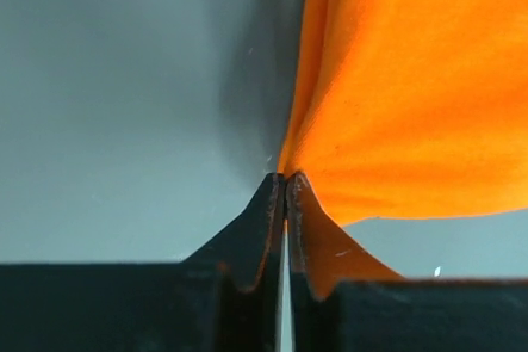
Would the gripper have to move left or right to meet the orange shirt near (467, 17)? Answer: right
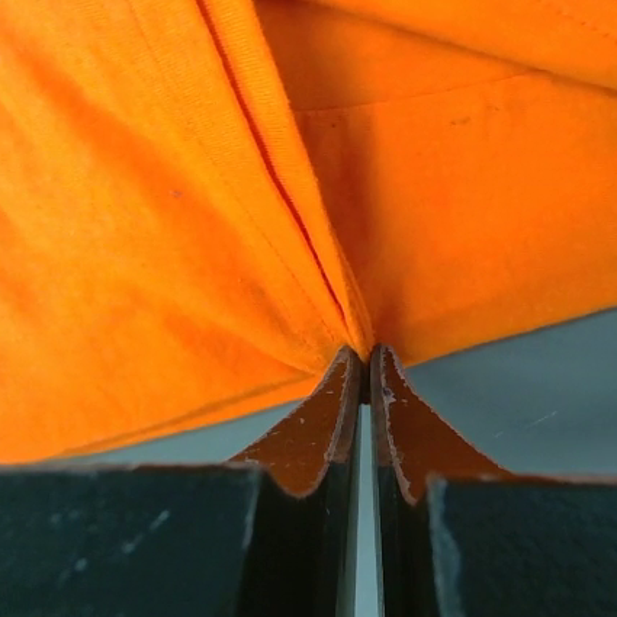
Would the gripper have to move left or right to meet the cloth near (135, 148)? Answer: left
